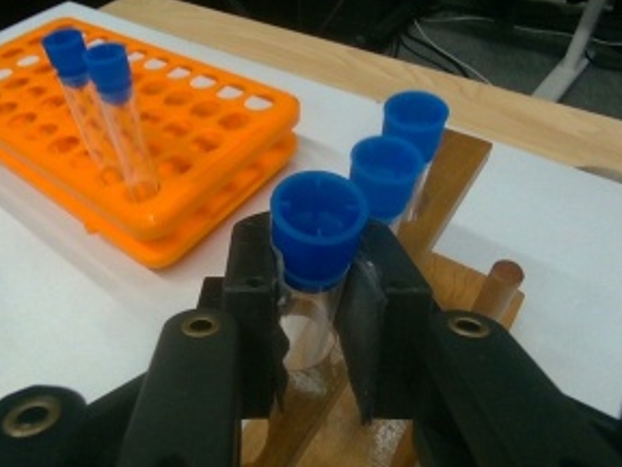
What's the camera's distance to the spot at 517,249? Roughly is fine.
25cm.

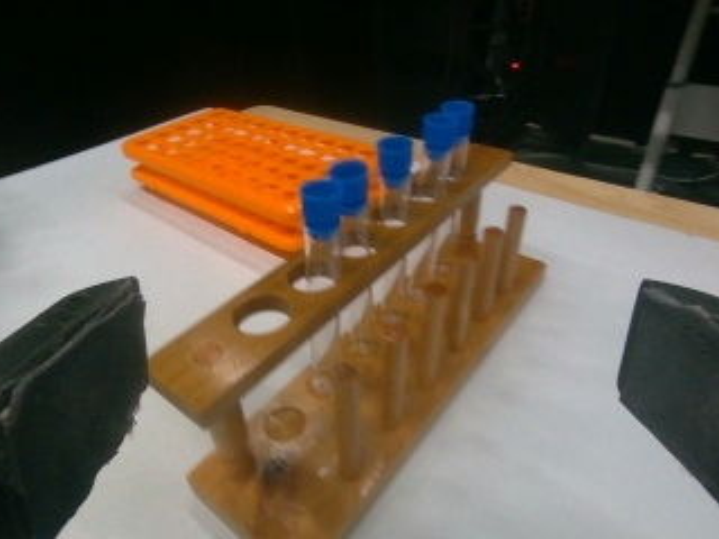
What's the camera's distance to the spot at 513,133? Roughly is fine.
212cm.

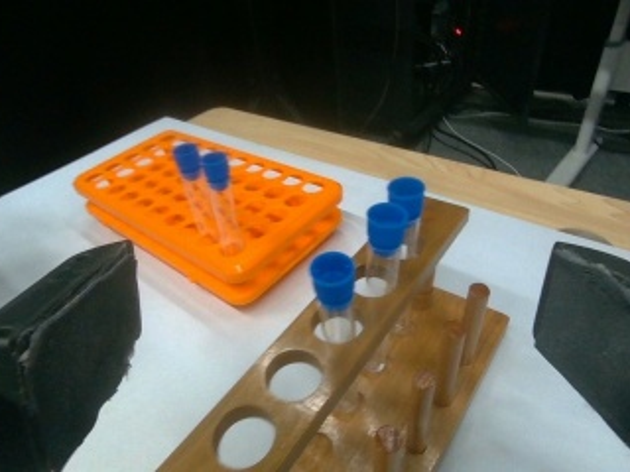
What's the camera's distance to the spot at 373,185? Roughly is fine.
42cm.

